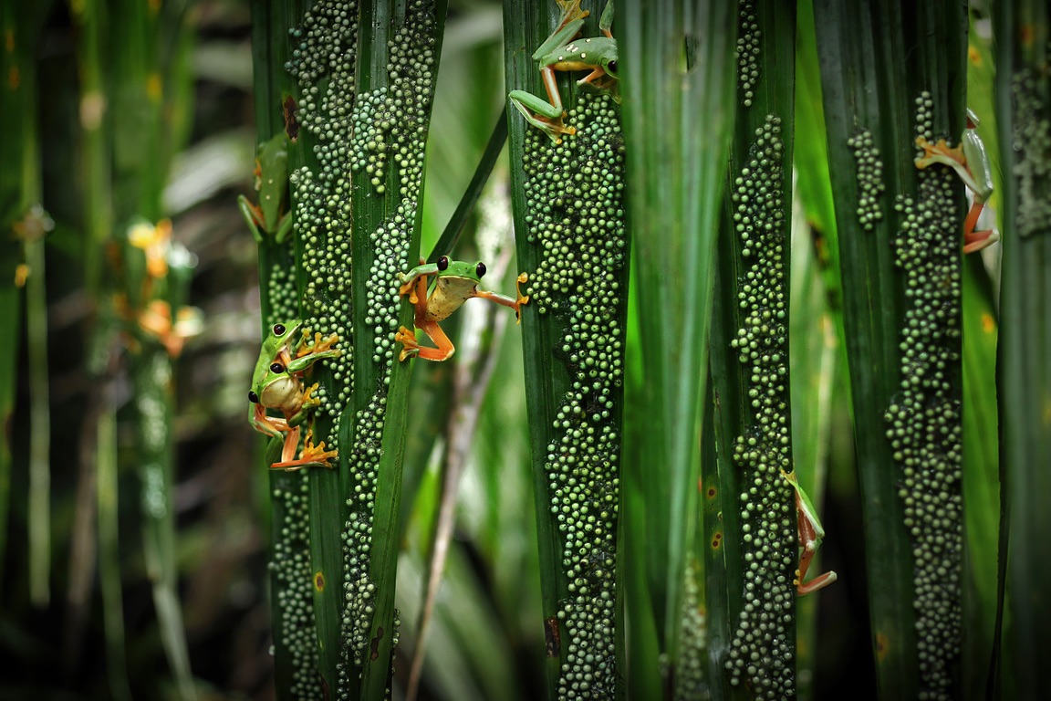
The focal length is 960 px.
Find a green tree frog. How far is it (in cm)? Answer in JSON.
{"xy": [288, 393], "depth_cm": 40.9}
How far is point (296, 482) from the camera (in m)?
0.44
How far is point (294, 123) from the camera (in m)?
0.42
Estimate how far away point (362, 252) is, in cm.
40.8
